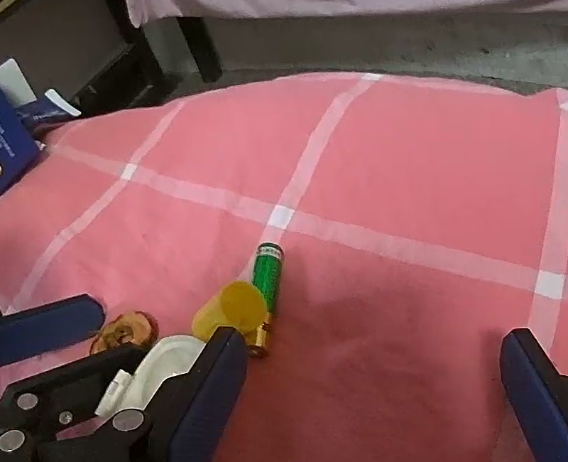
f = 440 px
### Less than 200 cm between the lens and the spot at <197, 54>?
yes

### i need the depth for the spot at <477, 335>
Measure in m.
0.114

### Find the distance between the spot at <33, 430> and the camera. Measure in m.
0.097

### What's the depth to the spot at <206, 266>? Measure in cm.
16.7

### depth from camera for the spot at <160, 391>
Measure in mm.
91

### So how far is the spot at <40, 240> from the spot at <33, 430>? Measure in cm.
13.6

